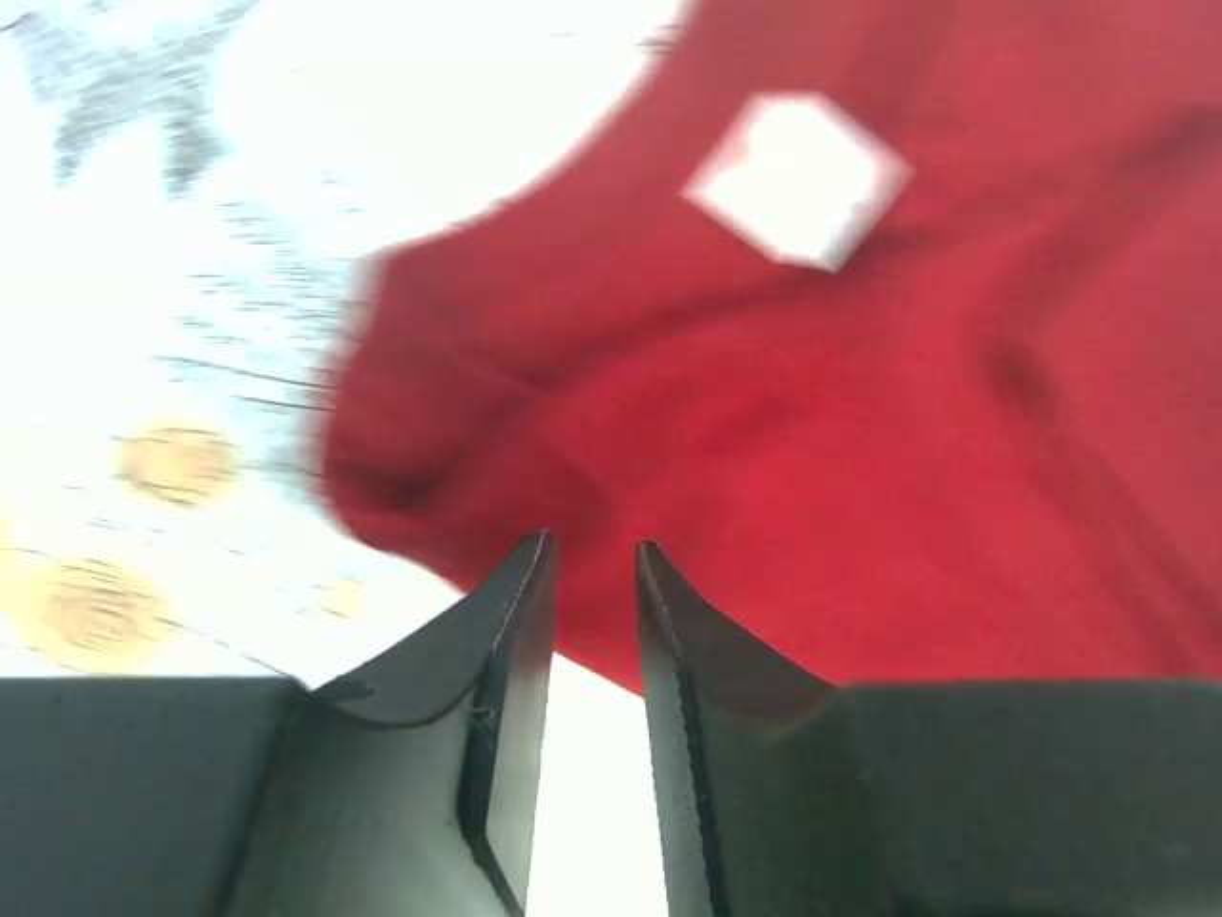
1. Camera-frame coordinates of the white label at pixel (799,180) (x forward, y left, z up), in m?
(0.153, -0.042, 0.059)
